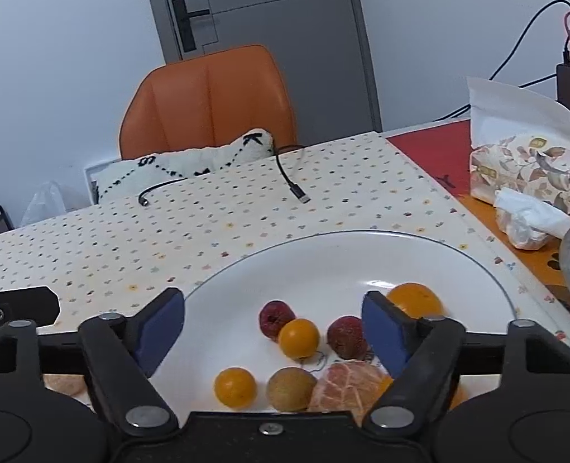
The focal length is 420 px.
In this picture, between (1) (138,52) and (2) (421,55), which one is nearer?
(2) (421,55)

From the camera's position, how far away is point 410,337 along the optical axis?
0.315 feet

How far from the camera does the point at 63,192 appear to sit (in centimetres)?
165.3

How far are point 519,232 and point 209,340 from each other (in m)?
0.245

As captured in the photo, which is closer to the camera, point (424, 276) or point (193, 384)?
point (193, 384)

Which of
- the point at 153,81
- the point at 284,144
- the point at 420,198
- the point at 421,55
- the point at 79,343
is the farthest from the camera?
the point at 421,55

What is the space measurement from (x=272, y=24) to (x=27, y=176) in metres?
1.348

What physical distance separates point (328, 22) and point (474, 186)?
5.115ft

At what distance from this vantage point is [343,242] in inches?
12.01

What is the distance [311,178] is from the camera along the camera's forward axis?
0.522 metres

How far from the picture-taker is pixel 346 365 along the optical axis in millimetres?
217

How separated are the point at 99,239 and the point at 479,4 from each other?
1.034 metres

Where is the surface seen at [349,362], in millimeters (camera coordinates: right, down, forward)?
(36, 73, 221)

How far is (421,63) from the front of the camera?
4.356 ft

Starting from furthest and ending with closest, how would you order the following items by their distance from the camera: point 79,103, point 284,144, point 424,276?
point 79,103 → point 284,144 → point 424,276

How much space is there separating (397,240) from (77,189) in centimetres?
181.5

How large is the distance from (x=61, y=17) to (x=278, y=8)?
0.966 m

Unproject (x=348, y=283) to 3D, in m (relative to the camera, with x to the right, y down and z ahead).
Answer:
(0.045, 0.037, 0.294)

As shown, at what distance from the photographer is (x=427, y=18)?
1.174m

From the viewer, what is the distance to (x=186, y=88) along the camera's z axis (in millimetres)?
1022

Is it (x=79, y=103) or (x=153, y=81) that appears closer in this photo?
(x=153, y=81)

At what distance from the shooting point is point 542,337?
3.03 inches

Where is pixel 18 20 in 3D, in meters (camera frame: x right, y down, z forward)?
(-1.184, -0.911, 1.396)
